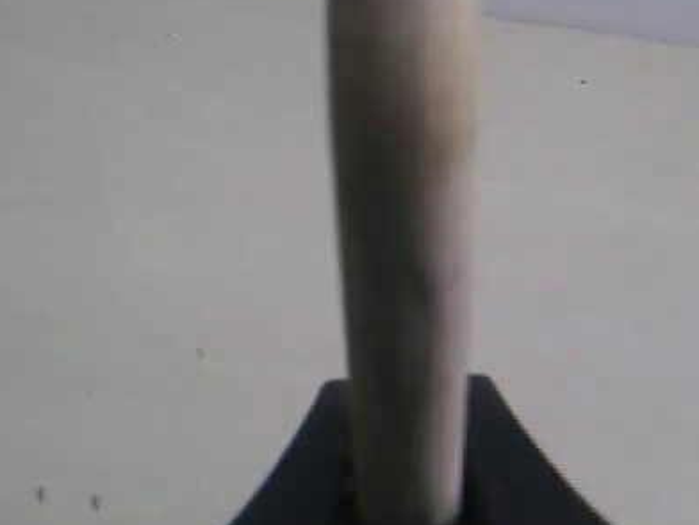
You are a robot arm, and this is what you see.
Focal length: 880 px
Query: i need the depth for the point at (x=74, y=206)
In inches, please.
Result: 14.1in
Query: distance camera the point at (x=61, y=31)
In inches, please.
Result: 17.5in
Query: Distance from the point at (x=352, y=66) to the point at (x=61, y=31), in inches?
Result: 16.6in
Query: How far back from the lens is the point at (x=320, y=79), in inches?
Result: 17.8in
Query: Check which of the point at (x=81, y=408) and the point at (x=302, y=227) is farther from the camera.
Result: the point at (x=302, y=227)
